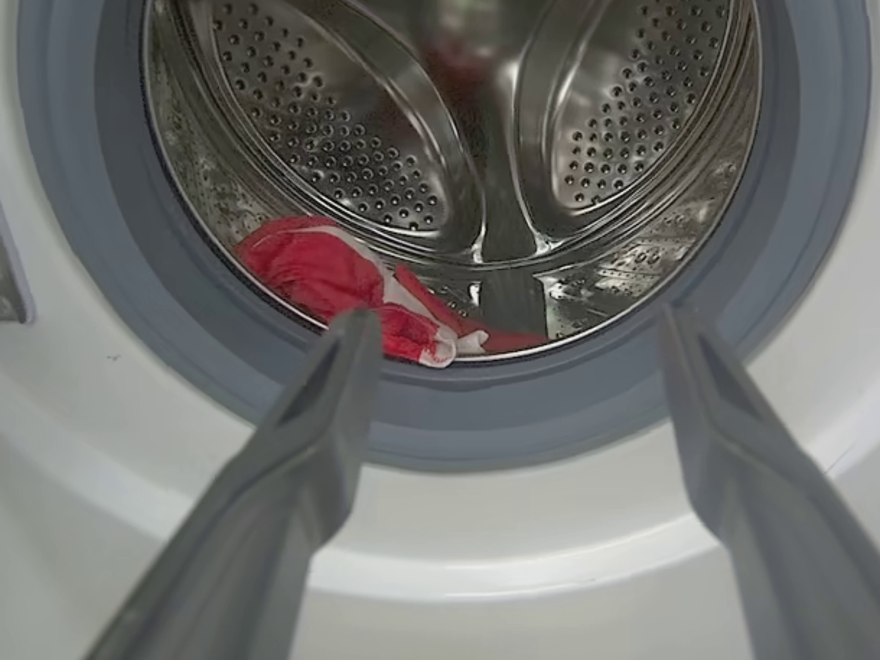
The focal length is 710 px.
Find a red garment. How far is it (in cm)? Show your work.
Position in the image: (303, 256)
Opposite edges: (256, 232), (476, 354)
Size in the image = √((476 - 256)² + (354 - 232)²) = 252 px
Real size ≈ 17.2 cm
Depth = focal length · real size / size in the image = 710 · 17.2 / 252 = 48.5 cm
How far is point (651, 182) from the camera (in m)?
0.72
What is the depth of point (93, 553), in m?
0.37
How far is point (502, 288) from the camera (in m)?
0.71
